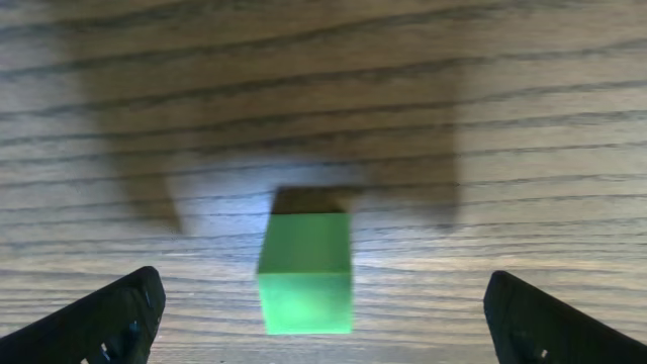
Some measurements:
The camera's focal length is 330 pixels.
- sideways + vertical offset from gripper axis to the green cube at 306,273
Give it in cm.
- left: 0.4 centimeters; up: 1.3 centimeters
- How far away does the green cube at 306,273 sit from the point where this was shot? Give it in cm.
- 8.7 centimeters
